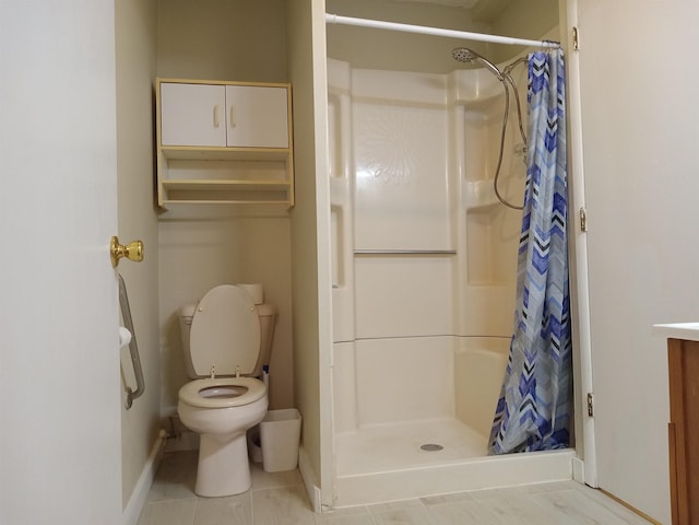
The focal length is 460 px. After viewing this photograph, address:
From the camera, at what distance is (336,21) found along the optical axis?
1.86 meters

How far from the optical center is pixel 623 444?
179 centimetres

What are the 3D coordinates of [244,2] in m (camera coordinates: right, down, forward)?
(-0.63, -1.56, 2.76)

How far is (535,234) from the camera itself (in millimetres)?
2029

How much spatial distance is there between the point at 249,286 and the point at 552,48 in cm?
190

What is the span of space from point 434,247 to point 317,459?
1.44 m

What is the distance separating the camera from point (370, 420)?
265 centimetres

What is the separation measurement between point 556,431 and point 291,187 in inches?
69.2

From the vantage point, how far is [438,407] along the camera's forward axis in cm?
276

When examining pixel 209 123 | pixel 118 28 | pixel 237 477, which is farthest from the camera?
pixel 209 123

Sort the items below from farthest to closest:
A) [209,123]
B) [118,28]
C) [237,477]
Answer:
1. [209,123]
2. [237,477]
3. [118,28]

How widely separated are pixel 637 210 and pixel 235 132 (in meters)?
1.88

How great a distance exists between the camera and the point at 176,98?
2.37 m

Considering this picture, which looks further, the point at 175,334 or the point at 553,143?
the point at 175,334

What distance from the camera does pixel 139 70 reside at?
2.11 meters

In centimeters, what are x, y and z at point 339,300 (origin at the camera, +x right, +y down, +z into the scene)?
(-6, 21, 259)

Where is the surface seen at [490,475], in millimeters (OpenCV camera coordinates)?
(608, 914, 1971)

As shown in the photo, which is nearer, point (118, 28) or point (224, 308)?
point (118, 28)

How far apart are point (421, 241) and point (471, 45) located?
1341mm

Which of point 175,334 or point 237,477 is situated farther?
point 175,334

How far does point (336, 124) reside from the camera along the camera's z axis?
8.63ft

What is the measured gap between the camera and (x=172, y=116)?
2.37 metres

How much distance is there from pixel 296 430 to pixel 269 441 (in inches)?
5.6
